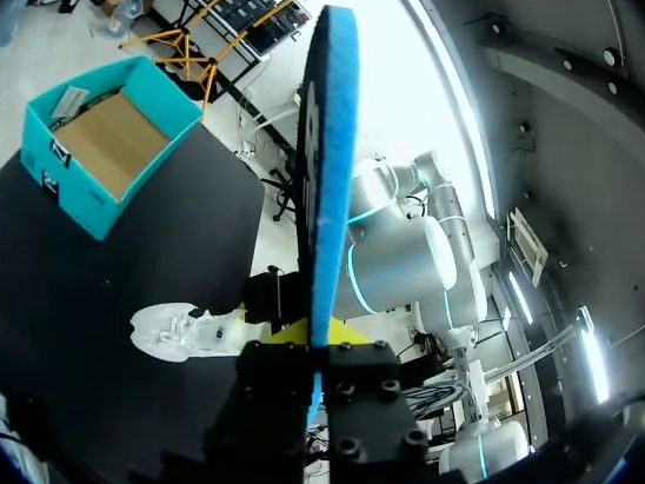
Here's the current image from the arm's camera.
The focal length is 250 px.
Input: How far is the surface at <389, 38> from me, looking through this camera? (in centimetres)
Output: 216 cm from the camera.
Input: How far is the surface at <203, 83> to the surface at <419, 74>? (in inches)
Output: I'd say 103 in.
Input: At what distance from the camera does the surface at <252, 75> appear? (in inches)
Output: The depth is 98 in.
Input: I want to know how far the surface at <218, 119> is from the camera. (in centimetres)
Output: It's 224 cm away.
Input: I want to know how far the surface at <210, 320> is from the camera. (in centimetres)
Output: 38 cm from the camera.
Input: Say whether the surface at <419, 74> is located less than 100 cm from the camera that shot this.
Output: No.
